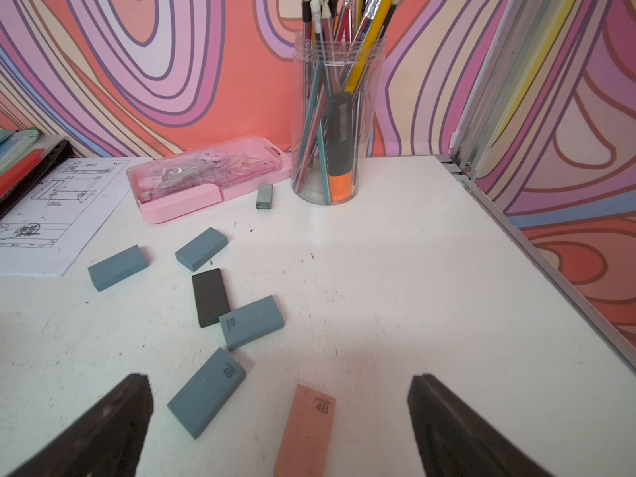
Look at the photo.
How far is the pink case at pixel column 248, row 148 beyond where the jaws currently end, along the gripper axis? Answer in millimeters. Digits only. 335
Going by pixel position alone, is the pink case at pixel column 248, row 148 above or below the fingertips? above
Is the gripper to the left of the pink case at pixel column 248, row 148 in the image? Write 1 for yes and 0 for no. 0
